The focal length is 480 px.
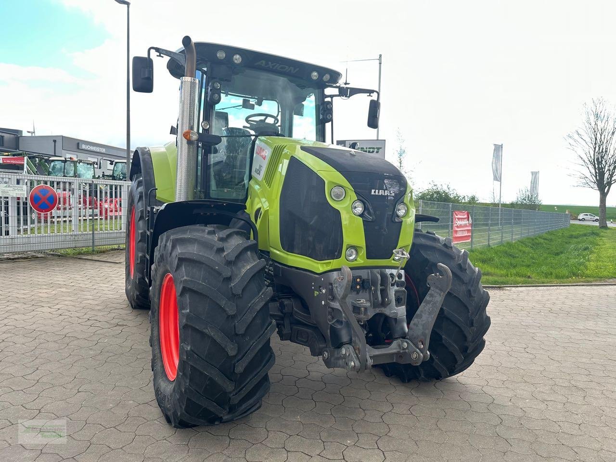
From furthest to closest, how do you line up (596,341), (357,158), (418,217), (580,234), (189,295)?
(580,234), (596,341), (418,217), (357,158), (189,295)

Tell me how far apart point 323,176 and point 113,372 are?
8.06ft

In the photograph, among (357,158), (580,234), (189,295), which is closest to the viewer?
(189,295)

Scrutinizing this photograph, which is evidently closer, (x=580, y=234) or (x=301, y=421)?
(x=301, y=421)

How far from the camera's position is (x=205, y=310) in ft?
9.37

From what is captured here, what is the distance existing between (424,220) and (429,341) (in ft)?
3.82

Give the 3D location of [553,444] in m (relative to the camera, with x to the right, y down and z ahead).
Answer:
(1.58, 1.37, 3.09)

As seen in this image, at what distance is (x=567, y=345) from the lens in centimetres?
536

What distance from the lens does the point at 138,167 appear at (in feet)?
20.4

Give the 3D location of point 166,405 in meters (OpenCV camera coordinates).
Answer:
(-0.91, 1.12, 3.09)

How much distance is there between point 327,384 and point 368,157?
73.6 inches

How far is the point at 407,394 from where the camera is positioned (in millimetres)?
3803

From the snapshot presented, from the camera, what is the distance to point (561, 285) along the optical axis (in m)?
9.50

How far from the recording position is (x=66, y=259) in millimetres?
9812

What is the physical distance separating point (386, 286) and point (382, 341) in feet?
1.60

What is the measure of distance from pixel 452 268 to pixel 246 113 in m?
2.20

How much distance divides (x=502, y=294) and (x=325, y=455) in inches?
251

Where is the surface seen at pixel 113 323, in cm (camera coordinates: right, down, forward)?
(-220, 104, 545)

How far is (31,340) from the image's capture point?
4746 mm

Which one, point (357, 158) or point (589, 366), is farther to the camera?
point (589, 366)

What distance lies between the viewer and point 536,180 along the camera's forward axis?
35031mm

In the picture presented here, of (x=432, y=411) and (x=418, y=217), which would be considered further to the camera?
(x=418, y=217)

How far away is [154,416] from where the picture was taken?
10.8ft
